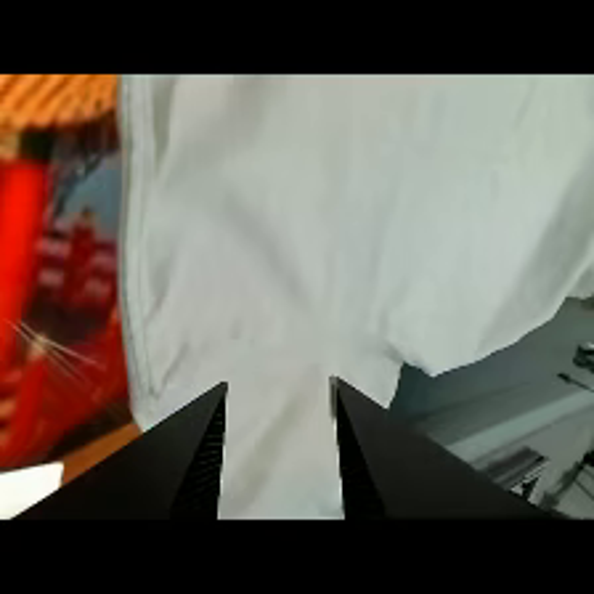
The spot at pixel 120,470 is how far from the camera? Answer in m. About 0.121 m.
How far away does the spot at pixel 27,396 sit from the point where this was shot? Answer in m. Its depth is about 0.280 m.
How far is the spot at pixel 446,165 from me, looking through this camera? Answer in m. 0.438 m.
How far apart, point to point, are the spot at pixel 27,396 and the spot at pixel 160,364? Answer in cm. Estimated: 6.6 cm.
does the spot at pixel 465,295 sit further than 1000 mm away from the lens no
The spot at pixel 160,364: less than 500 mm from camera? yes
